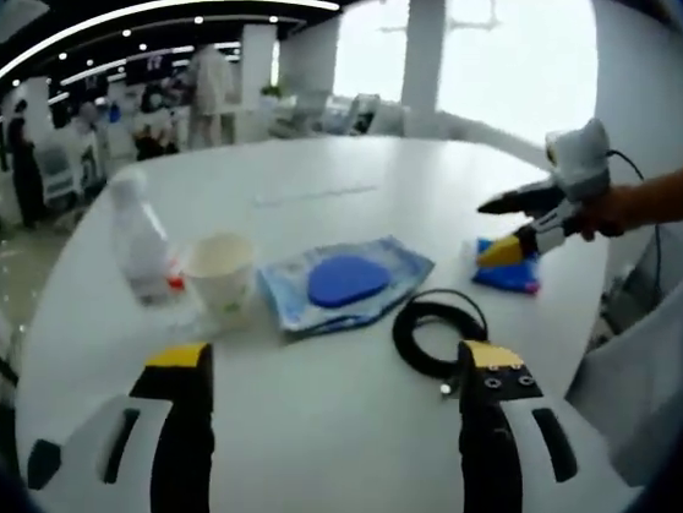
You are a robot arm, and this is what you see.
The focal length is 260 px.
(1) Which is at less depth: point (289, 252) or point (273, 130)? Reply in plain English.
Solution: Looking at point (289, 252) and point (273, 130), what sits nearer the lens is point (289, 252).
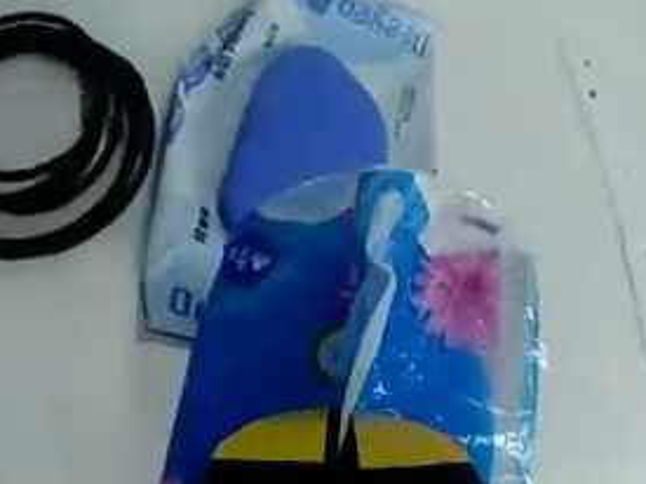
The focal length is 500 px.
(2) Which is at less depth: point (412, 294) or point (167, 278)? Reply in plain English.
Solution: Looking at point (412, 294) and point (167, 278), what sits nearer the lens is point (412, 294).
